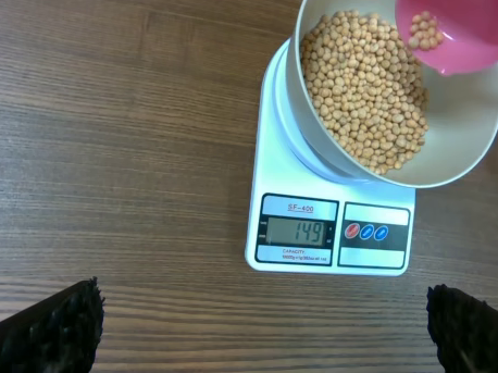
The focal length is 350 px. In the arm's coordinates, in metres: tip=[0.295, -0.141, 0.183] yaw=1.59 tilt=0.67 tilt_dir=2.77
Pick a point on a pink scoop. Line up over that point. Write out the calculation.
Pink scoop: pixel (494, 15)
Where the gripper would land: (201, 255)
Error right in the image ≈ 0.139 m
Error up in the image ≈ 0.139 m
Image right, in the arm's axes = (cos(yaw), sin(yaw)) = (cos(1.59), sin(1.59)) = (-0.019, 1.000)
Image up, in the arm's axes = (-sin(yaw), cos(yaw)) = (-1.000, -0.019)
Move = error right × image right + error up × image up = 0.139 × (-0.019, 1.000) + 0.139 × (-1.000, -0.019) = (-0.142, 0.136) m
Target = tip + move = (0.295, -0.141) + (-0.142, 0.136) = (0.153, -0.005) m
Length of the move = √((-0.142)² + 0.136²) = 0.197 m
Lined up to begin with (within 0.02 m)? 0.197 ≥ 0.02, so no
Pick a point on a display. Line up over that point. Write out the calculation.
Display: pixel (300, 232)
Where the gripper would land: (201, 255)
Error right in the image ≈ 0.077 m
Error up in the image ≈ 0.020 m
Image right, in the arm's axes = (cos(yaw), sin(yaw)) = (cos(1.59), sin(1.59)) = (-0.019, 1.000)
Image up, in the arm's axes = (-sin(yaw), cos(yaw)) = (-1.000, -0.019)
Move = error right × image right + error up × image up = 0.077 × (-0.019, 1.000) + 0.020 × (-1.000, -0.019) = (-0.021, 0.077) m
Target = tip + move = (0.295, -0.141) + (-0.021, 0.077) = (0.274, -0.064) m
Length of the move = √((-0.021)² + 0.077²) = 0.080 m
Lined up to begin with (within 0.02 m)? 0.080 ≥ 0.02, so no
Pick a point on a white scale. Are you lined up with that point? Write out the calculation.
White scale: pixel (330, 219)
Where the gripper would land: (201, 255)
Error right in the image ≈ 0.104 m
Error up in the image ≈ 0.031 m
Image right, in the arm's axes = (cos(yaw), sin(yaw)) = (cos(1.59), sin(1.59)) = (-0.019, 1.000)
Image up, in the arm's axes = (-sin(yaw), cos(yaw)) = (-1.000, -0.019)
Move = error right × image right + error up × image up = 0.104 × (-0.019, 1.000) + 0.031 × (-1.000, -0.019) = (-0.033, 0.103) m
Target = tip + move = (0.295, -0.141) + (-0.033, 0.103) = (0.262, -0.038) m
Length of the move = √((-0.033)² + 0.103²) = 0.108 m
Lined up (within 0.02 m)? 0.108 ≥ 0.02, so no
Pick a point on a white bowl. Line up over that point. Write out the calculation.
White bowl: pixel (464, 110)
Where the gripper would land: (201, 255)
Error right in the image ≈ 0.194 m
Error up in the image ≈ 0.117 m
Image right, in the arm's axes = (cos(yaw), sin(yaw)) = (cos(1.59), sin(1.59)) = (-0.019, 1.000)
Image up, in the arm's axes = (-sin(yaw), cos(yaw)) = (-1.000, -0.019)
Move = error right × image right + error up × image up = 0.194 × (-0.019, 1.000) + 0.117 × (-1.000, -0.019) = (-0.121, 0.192) m
Target = tip + move = (0.295, -0.141) + (-0.121, 0.192) = (0.174, 0.051) m
Length of the move = √((-0.121)² + 0.192²) = 0.227 m
Lined up to begin with (within 0.02 m)? 0.227 ≥ 0.02, so no
